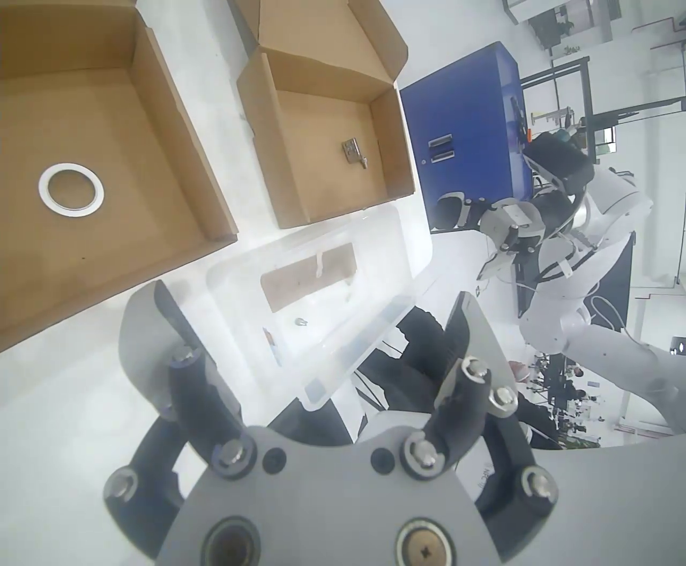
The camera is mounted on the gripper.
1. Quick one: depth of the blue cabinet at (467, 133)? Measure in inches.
42.6 in.
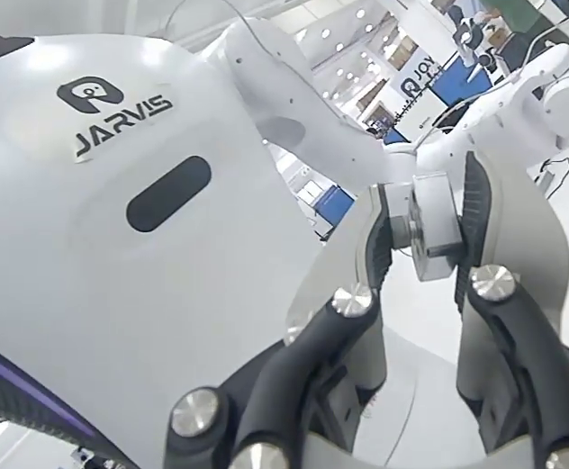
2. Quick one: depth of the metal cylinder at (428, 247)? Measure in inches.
4.4 in.
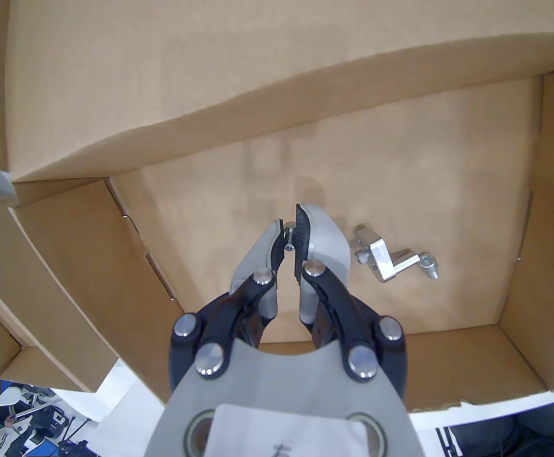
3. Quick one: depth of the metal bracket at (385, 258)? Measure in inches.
5.3 in.
